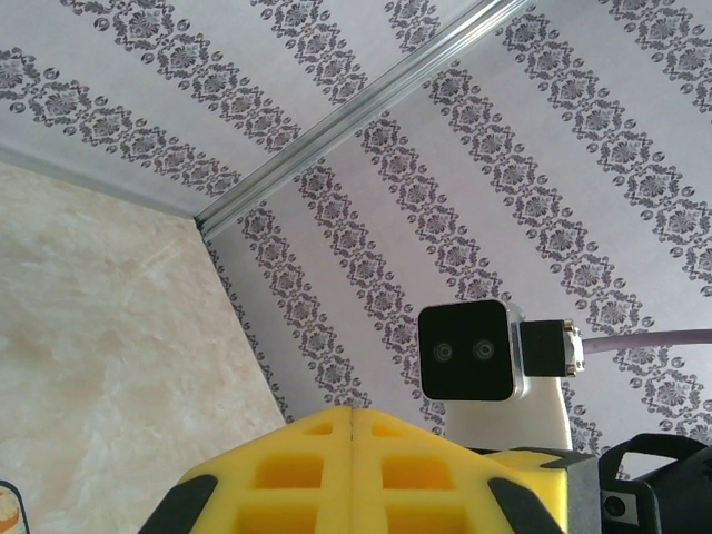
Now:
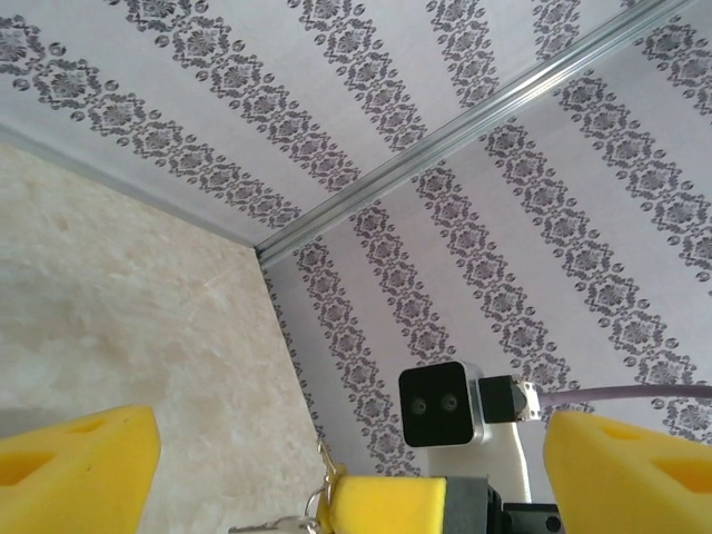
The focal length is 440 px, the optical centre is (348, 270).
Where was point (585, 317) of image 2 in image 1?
[537, 264]
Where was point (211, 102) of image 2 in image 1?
[119, 56]
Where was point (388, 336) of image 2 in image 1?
[344, 300]
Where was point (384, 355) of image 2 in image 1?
[341, 319]
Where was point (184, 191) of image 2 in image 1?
[103, 162]
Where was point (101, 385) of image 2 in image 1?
[21, 390]
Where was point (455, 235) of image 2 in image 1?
[404, 189]
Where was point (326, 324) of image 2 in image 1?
[278, 293]
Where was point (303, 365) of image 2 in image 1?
[258, 337]
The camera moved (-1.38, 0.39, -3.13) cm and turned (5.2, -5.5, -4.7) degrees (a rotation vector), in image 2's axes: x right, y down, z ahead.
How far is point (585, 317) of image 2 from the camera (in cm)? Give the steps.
Match in image 1: (537, 264)
Lens distortion: small
With the camera's turn undone = (537, 264) rotated by (-5.2, 5.5, 4.7) degrees = (589, 323)
Parallax in y = 323 - 317 = 6 px, too small to triangulate
Depth by eye ~ 62.8 cm
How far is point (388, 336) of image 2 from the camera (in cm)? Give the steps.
Match in image 1: (344, 300)
Lens distortion: small
With the camera's turn undone = (344, 300) rotated by (-5.2, 5.5, 4.7) degrees = (382, 342)
Parallax in x = 382 - 388 = -6 px, too small to triangulate
Depth by eye ~ 74.7 cm
